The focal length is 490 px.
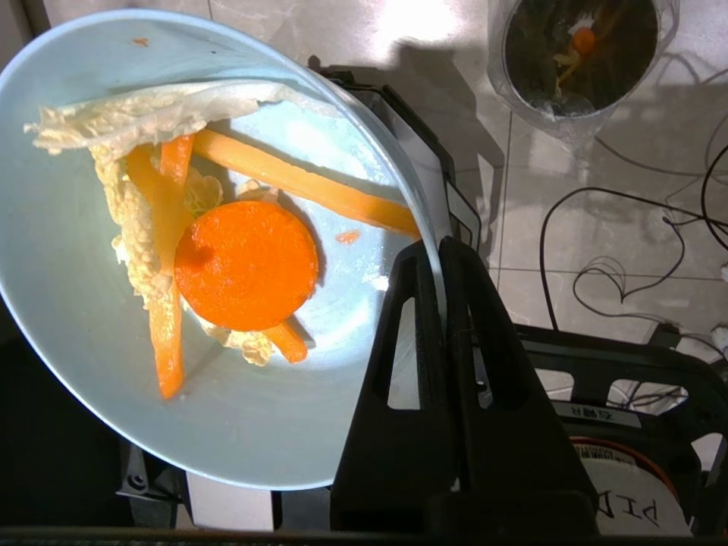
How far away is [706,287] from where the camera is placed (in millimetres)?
1055

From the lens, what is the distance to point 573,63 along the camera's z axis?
0.818 meters

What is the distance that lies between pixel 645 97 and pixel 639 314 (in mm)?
494

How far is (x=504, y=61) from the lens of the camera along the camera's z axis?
0.667 meters

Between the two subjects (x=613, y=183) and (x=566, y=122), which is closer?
(x=566, y=122)

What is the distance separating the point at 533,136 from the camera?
0.997 metres

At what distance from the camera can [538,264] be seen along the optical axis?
44.07 inches

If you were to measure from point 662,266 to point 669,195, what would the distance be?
0.166 metres

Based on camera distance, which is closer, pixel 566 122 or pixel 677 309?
pixel 566 122

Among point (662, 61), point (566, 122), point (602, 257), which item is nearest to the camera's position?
point (566, 122)

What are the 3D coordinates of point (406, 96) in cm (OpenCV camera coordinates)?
(8.9, -36.5, 101.9)

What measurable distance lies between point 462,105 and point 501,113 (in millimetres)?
81

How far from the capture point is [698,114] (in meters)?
0.908

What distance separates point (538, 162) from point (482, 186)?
0.127m

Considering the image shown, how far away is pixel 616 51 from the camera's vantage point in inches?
27.71

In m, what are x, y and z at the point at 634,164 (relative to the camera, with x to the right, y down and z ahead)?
(0.558, -0.223, 0.976)

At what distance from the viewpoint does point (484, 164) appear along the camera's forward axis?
1047 mm

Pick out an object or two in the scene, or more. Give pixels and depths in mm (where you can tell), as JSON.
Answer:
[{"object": "pale blue dish", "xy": [61, 319]}, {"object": "bagged trash bin", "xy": [577, 54], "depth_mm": 815}]
